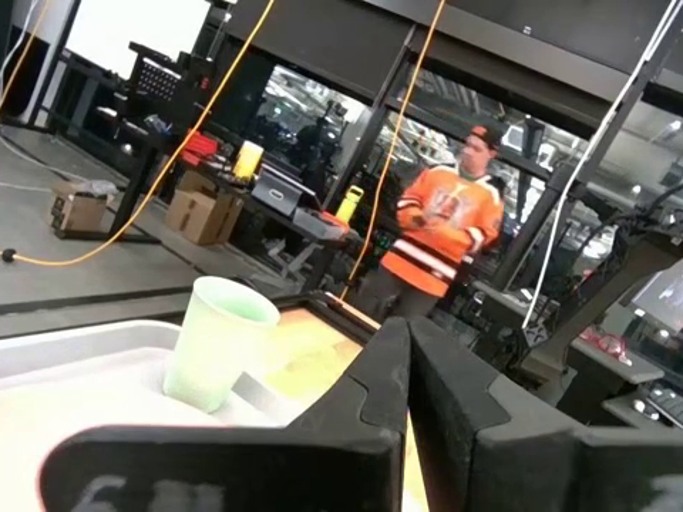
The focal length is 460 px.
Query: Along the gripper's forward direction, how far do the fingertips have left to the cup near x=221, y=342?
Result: about 9.8 in
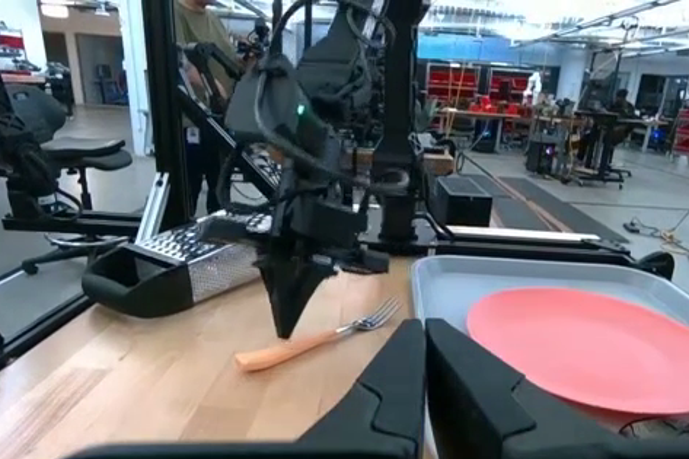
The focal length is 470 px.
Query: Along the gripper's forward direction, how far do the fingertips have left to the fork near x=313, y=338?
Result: about 13.1 in
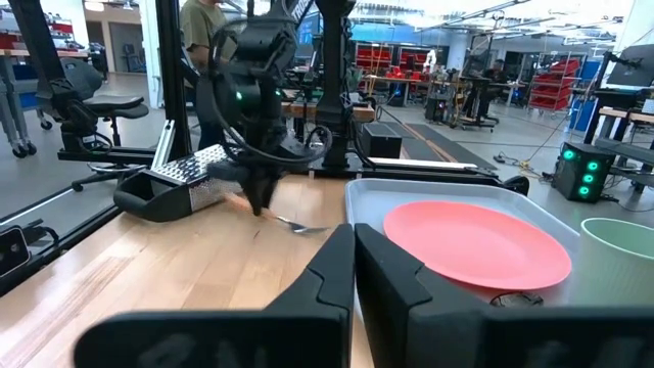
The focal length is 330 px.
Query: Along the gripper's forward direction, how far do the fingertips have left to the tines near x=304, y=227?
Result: about 14.9 in
